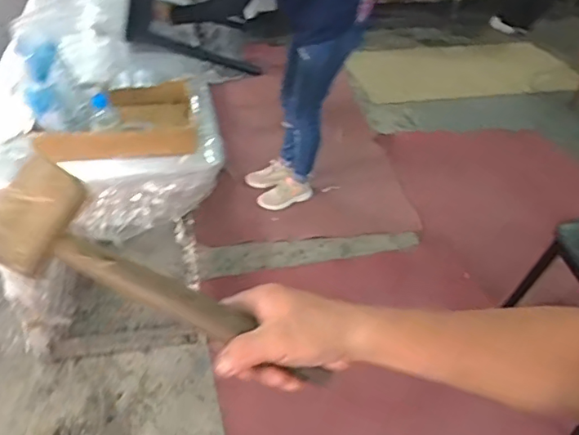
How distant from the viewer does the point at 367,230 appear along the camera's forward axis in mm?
2234

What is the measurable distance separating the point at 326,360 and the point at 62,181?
0.256 metres

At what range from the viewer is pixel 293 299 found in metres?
0.432

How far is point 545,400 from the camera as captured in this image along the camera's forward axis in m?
0.410

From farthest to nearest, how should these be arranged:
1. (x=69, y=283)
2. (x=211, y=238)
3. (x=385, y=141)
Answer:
(x=385, y=141), (x=211, y=238), (x=69, y=283)

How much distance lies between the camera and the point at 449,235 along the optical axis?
2233 millimetres

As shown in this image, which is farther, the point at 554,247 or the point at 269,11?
the point at 269,11

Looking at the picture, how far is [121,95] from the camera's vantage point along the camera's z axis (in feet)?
4.348

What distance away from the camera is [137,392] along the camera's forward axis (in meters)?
1.533

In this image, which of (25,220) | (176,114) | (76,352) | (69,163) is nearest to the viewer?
(25,220)

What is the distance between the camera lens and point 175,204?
1.272 m

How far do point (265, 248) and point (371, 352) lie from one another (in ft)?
5.378

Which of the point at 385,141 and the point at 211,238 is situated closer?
the point at 211,238

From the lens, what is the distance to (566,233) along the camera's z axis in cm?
148.5

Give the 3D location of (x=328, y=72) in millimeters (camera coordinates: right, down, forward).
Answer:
(143, -529, 1916)

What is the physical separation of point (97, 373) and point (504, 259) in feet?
5.194

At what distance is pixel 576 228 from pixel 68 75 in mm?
1400

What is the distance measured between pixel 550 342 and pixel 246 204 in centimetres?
178.8

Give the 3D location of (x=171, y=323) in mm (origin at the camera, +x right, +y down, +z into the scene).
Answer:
(-383, 345, 1695)

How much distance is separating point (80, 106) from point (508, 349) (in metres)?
1.028

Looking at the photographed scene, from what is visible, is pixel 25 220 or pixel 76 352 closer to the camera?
pixel 25 220

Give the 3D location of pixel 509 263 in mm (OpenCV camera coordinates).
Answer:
(876, 184, 2107)

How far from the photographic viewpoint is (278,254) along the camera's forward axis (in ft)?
6.726
